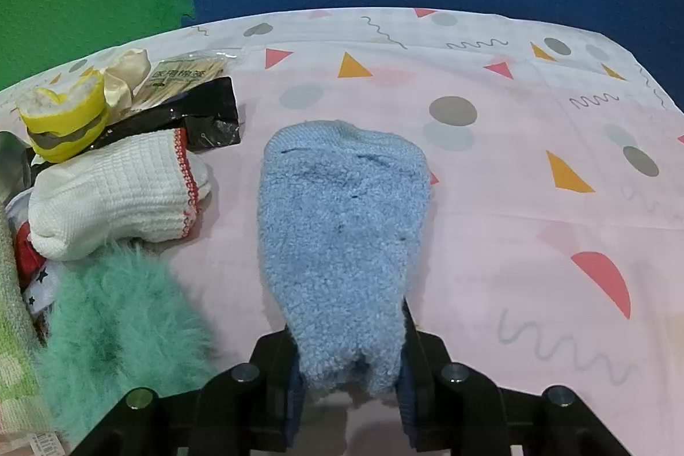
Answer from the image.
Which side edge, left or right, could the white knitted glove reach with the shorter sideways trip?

left

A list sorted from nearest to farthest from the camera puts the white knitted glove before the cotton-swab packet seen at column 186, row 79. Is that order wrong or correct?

correct

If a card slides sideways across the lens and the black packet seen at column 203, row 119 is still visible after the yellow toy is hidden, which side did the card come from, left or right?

left

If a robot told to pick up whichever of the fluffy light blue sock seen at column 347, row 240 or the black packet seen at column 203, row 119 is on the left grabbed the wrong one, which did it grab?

the fluffy light blue sock

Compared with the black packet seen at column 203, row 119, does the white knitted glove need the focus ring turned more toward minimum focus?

yes

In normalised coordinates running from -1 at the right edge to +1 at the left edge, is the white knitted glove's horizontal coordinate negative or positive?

positive

